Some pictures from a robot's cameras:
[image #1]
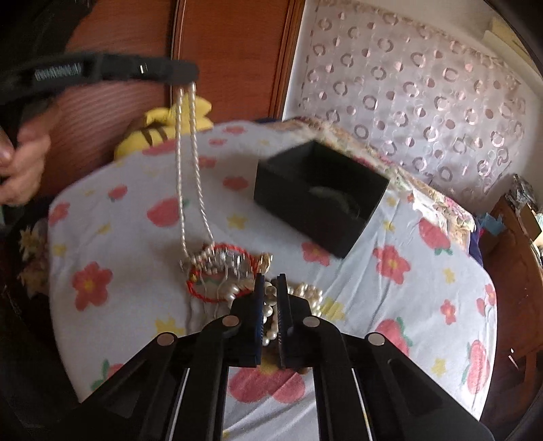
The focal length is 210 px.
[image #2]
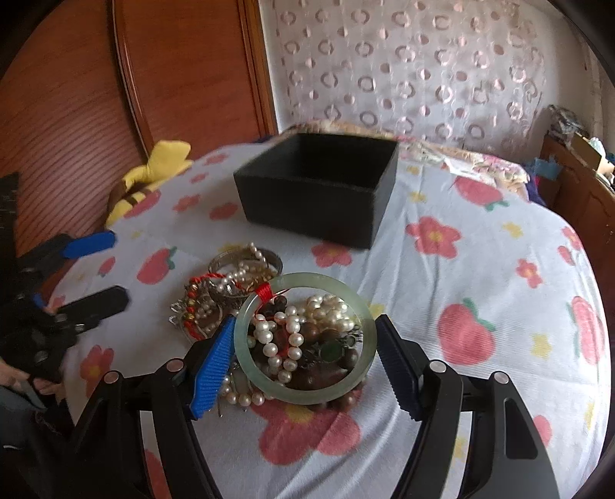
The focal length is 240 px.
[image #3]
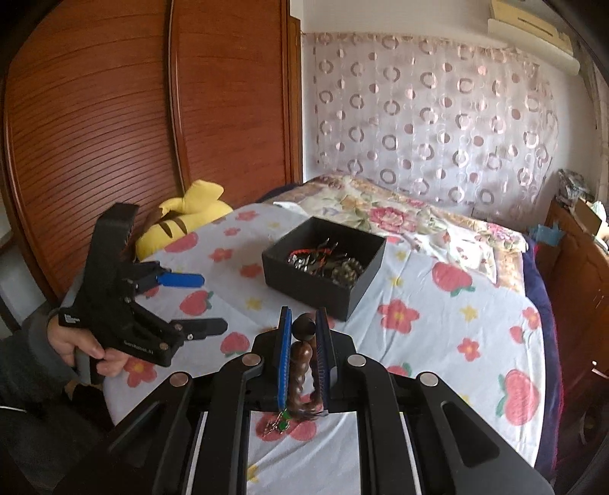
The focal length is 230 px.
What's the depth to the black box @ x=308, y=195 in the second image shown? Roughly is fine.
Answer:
174 mm or so.
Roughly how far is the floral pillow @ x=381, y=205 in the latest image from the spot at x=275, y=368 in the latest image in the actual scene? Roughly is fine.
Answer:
Best guess: 1243 mm.
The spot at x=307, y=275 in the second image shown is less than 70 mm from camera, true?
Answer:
No.
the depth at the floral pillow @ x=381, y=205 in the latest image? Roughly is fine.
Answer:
Roughly 1201 mm.
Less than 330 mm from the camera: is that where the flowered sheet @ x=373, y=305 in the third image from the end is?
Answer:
Yes.
